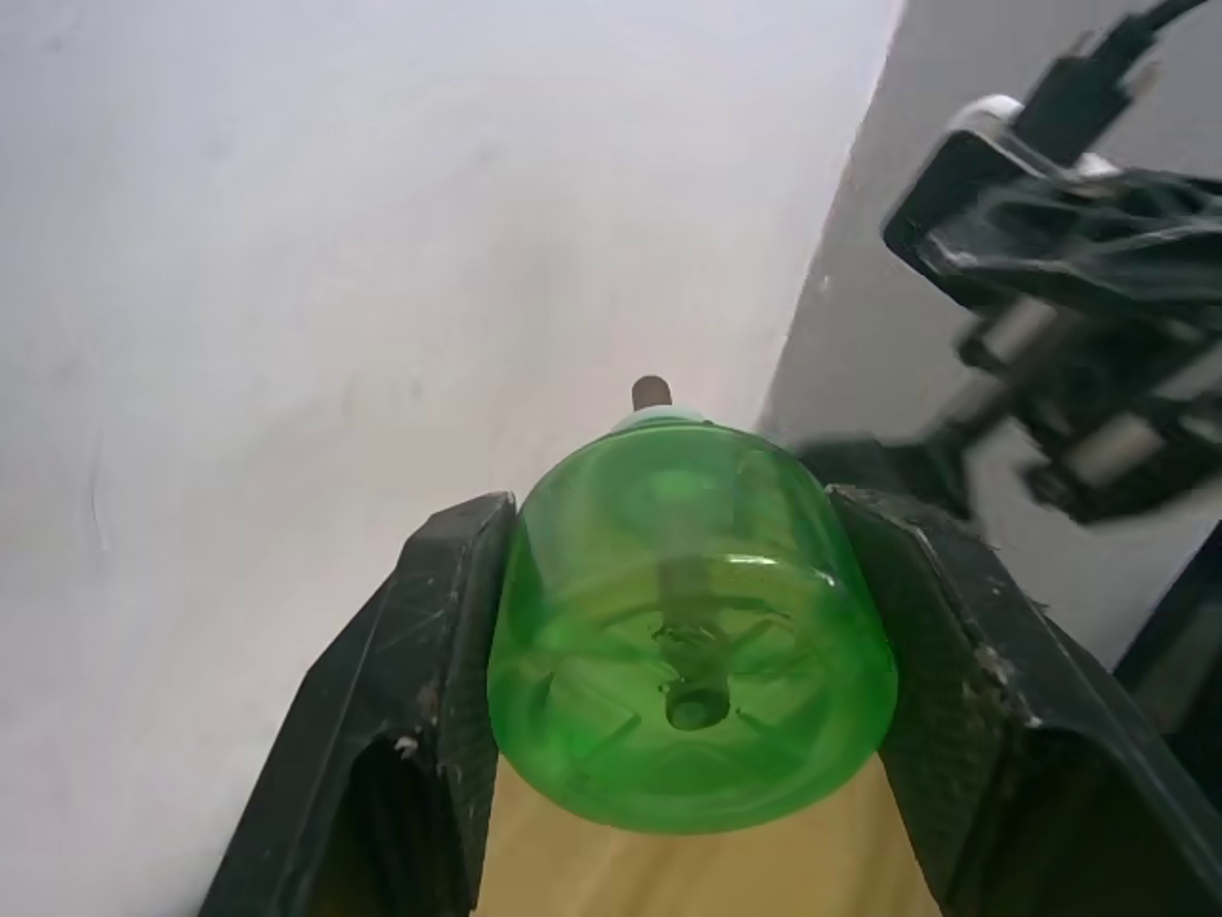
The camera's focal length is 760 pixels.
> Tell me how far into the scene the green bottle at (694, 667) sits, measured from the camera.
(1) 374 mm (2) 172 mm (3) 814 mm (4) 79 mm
4
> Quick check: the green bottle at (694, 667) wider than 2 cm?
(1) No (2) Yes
2
